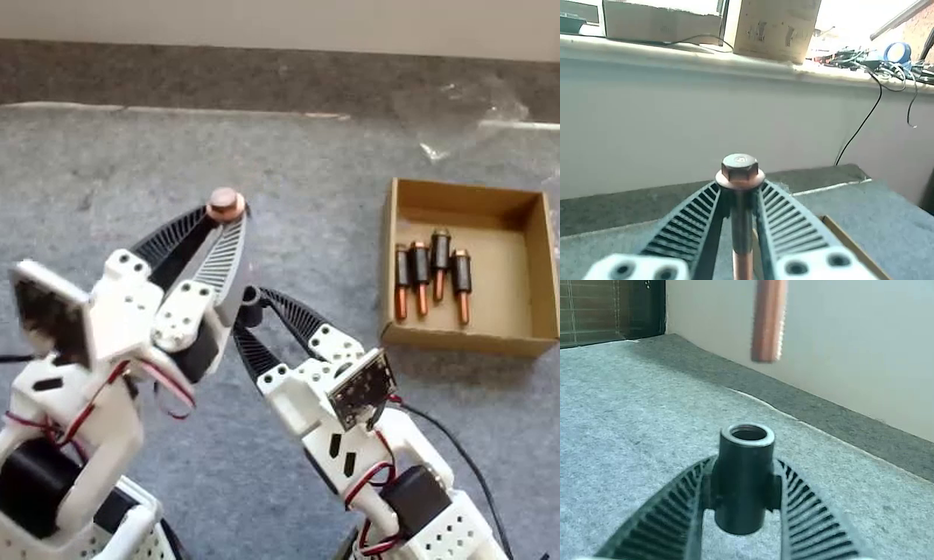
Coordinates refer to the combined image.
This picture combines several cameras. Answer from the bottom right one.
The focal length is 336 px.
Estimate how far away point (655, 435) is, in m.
0.40
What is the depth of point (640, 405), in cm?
46.4
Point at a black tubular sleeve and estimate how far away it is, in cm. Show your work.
Location: (745, 475)
Edges: (741, 535), (744, 423)
Apparent size = √((744 − 741)² + (535 − 423)²) = 112 px
Physical size ≈ 4.0 cm
Depth = focal length × physical size ÷ apparent size = 336 × 4.0 ÷ 112 = 12.0 cm
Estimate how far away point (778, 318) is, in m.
0.09
